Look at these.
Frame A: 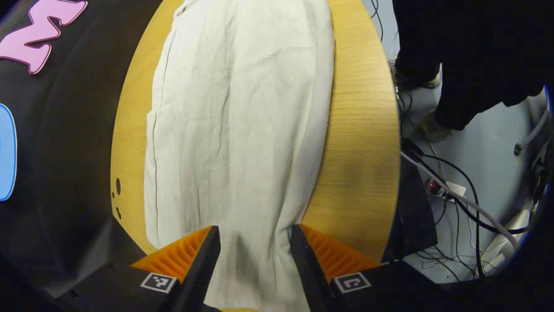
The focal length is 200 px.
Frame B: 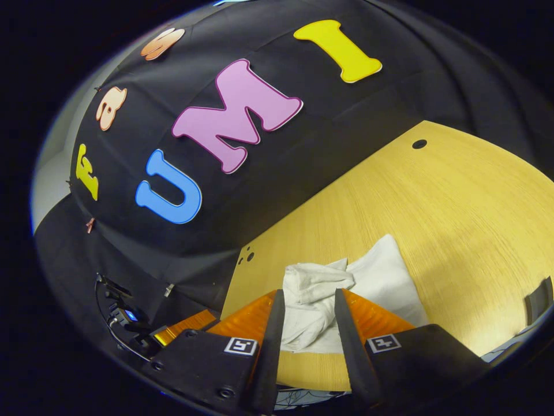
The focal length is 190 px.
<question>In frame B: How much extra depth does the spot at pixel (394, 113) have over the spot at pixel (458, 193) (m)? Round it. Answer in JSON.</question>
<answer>{"answer_m": 0.21}</answer>
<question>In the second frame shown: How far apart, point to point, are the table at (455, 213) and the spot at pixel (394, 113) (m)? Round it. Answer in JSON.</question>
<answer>{"answer_m": 0.44}</answer>
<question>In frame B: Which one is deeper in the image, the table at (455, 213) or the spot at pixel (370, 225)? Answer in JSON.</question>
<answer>{"answer": "spot at pixel (370, 225)"}</answer>
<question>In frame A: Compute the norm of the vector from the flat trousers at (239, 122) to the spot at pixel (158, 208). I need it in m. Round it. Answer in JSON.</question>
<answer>{"answer_m": 0.23}</answer>
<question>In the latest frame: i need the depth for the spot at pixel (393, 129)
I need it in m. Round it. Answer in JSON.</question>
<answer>{"answer_m": 0.50}</answer>
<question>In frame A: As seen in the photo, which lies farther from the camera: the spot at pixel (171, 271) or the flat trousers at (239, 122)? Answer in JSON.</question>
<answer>{"answer": "flat trousers at (239, 122)"}</answer>
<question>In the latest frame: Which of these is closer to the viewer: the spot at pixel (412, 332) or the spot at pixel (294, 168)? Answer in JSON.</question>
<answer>{"answer": "spot at pixel (412, 332)"}</answer>
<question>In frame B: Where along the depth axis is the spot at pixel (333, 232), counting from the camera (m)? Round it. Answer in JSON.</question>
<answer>{"answer_m": 0.52}</answer>
